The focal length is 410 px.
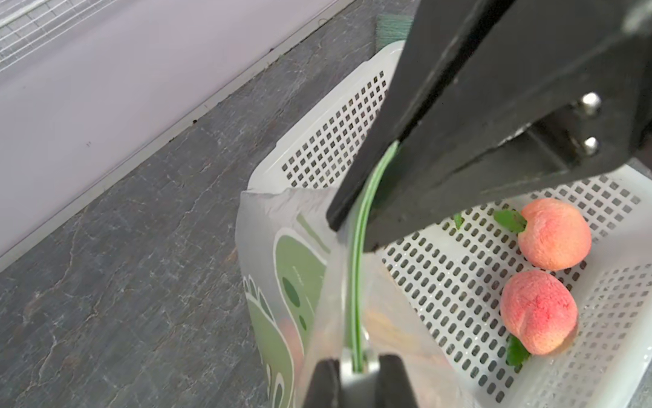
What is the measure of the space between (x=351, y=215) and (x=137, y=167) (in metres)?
0.543

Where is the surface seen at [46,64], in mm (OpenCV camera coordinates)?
(-315, -150, 466)

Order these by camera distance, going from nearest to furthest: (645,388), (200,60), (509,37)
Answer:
(509,37) < (645,388) < (200,60)

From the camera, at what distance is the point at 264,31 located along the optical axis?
2.056 ft

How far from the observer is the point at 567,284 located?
426 millimetres

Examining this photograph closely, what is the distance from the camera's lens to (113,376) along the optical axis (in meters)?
0.472

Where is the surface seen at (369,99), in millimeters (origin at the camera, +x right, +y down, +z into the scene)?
(54, -117, 471)

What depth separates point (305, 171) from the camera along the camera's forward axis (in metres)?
0.464

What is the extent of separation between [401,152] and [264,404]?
0.407 meters

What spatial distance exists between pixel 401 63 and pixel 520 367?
404 mm

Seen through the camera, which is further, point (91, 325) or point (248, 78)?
point (248, 78)

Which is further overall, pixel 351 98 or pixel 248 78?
pixel 248 78

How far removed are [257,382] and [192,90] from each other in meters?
0.391

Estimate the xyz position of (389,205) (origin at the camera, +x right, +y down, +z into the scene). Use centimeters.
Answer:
(1.5, 0.0, 9.6)

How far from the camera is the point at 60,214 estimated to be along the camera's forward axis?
56.7cm

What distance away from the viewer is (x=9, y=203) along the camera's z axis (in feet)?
1.798

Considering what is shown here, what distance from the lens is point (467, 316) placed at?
43.3cm

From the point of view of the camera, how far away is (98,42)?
0.483 meters

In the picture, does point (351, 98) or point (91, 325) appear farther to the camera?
point (91, 325)

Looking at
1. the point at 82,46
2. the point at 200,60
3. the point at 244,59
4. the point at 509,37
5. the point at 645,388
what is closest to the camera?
the point at 509,37

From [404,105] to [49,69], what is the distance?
52.3 cm

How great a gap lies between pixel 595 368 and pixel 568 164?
0.309 metres

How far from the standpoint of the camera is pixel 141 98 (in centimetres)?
57.0
